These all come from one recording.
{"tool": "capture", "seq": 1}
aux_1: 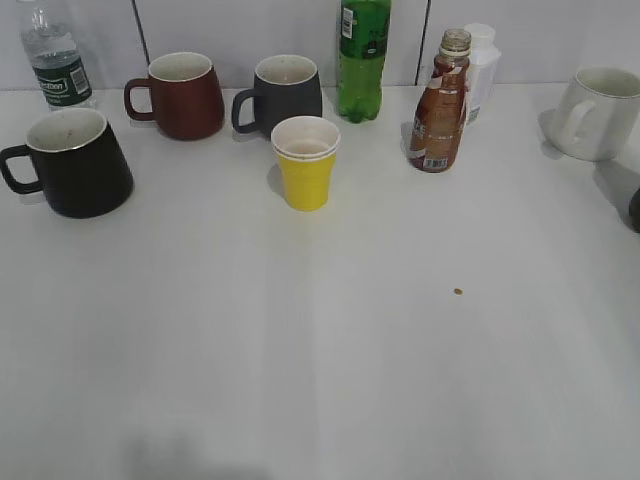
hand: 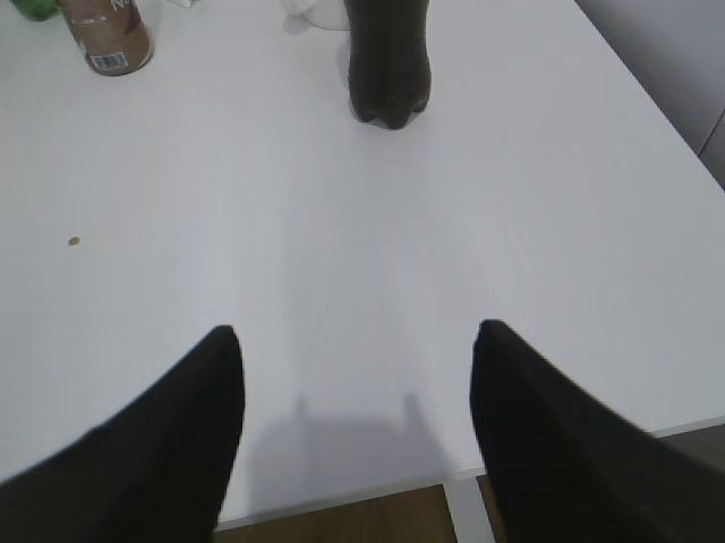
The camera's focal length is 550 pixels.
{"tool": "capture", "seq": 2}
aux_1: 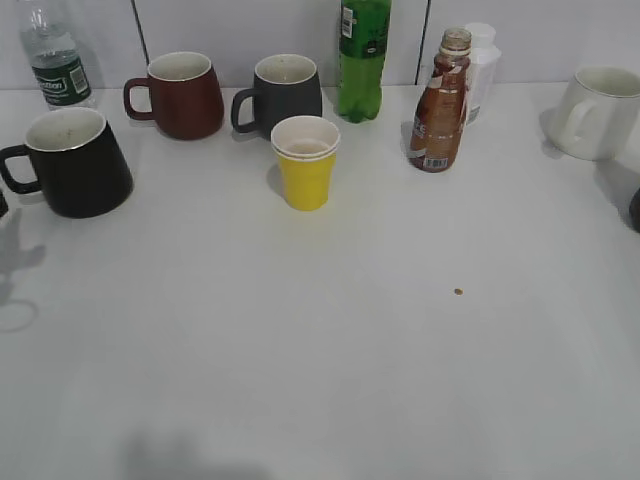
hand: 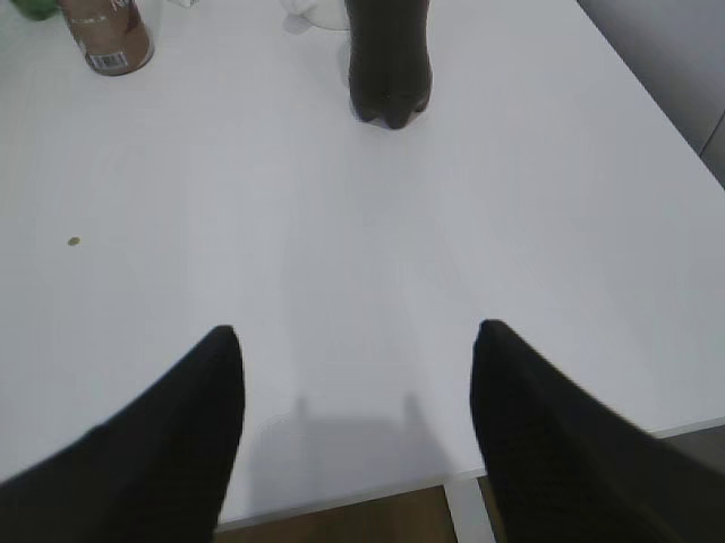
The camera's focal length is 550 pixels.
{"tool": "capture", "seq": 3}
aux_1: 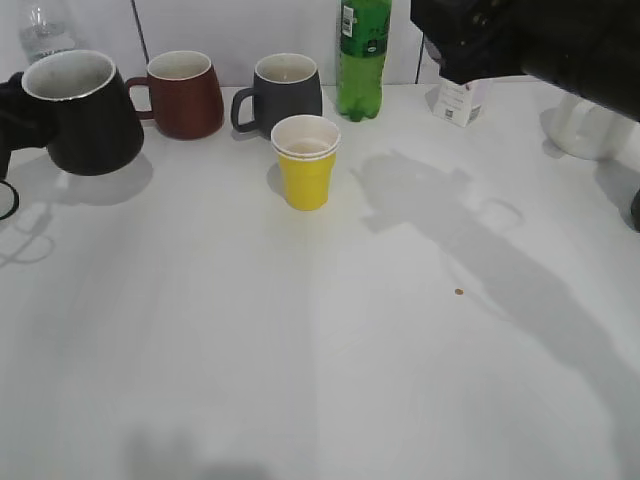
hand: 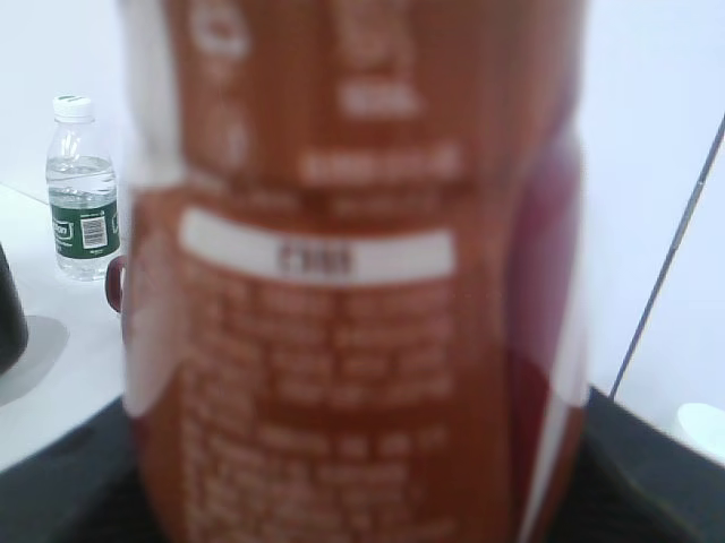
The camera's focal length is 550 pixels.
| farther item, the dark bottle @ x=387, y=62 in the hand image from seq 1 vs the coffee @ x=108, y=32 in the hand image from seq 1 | The coffee. |
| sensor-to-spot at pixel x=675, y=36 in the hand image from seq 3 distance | 0.364 metres. |
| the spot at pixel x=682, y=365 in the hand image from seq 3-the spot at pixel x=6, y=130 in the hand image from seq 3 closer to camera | The spot at pixel x=682, y=365 in the hand image from seq 3. |
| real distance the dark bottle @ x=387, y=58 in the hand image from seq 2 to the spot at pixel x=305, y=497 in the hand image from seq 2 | 0.250 metres. |
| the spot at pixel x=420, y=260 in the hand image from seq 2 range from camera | 0.325 metres. |
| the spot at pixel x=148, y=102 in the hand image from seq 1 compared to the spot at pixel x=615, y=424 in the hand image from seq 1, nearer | The spot at pixel x=615, y=424 in the hand image from seq 1. |
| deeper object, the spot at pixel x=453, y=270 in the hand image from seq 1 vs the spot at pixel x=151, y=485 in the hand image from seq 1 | The spot at pixel x=453, y=270 in the hand image from seq 1. |
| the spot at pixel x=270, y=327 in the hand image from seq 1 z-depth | 0.308 metres. |
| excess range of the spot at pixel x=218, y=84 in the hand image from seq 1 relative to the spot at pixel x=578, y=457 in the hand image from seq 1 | 0.361 metres. |
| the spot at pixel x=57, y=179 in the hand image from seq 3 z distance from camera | 0.469 metres. |
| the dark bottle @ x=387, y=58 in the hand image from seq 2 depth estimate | 0.342 metres. |
